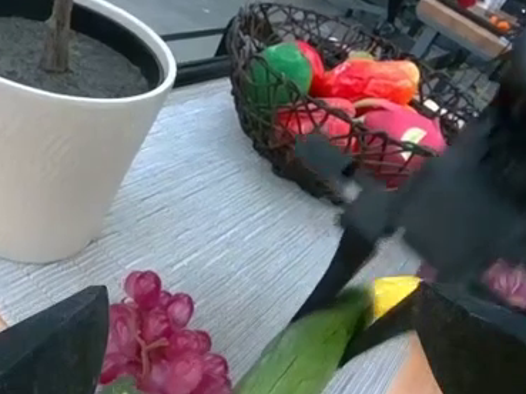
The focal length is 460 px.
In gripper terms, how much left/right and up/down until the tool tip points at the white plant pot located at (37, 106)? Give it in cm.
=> 9.2 centimeters to the left, 3.5 centimeters up
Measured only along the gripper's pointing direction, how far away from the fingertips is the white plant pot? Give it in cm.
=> Around 11.6 centimeters
